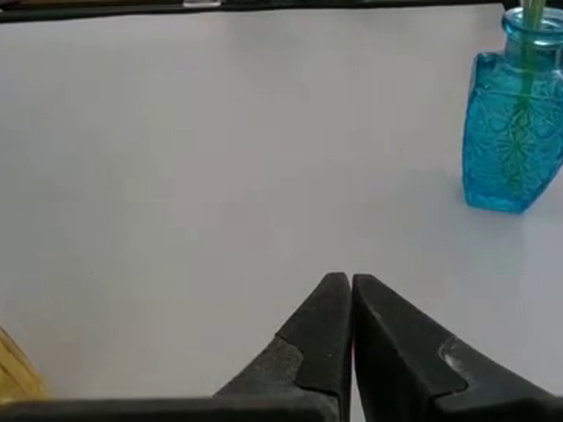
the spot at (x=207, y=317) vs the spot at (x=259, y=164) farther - the spot at (x=259, y=164)
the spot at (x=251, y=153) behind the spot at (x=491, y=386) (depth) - 35.8 cm
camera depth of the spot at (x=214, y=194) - 37.4 cm
